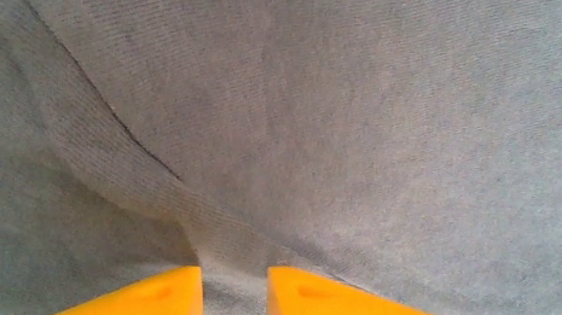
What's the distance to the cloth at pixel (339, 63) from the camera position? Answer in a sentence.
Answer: The depth of the cloth at pixel (339, 63) is 9.4 centimeters.
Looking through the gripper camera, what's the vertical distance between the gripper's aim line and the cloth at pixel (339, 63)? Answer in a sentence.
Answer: Looking through the wrist camera, the vertical separation between the gripper's forward line and the cloth at pixel (339, 63) is 4.0 centimeters up.
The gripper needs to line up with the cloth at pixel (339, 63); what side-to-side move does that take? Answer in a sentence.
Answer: The off-center distance of the cloth at pixel (339, 63) from the gripper centerline is 2.1 centimeters right.
